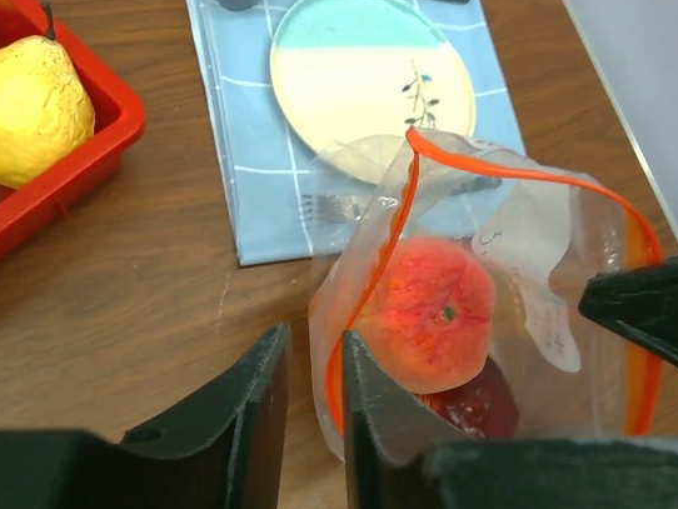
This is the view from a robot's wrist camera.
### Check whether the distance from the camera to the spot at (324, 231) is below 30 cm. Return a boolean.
False

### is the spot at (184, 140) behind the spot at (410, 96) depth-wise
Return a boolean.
False

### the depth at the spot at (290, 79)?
~42.9 cm

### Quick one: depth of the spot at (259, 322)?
~37.3 cm

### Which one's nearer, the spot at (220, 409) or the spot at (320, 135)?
The spot at (220, 409)

